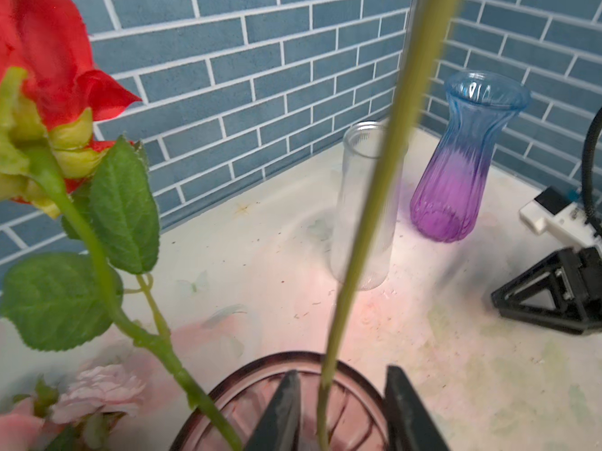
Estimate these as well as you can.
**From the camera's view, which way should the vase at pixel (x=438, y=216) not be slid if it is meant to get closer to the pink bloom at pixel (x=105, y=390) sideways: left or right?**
right

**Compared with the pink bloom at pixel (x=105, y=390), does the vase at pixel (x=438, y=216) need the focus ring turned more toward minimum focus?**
no

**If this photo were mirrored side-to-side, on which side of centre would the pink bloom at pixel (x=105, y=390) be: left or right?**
right

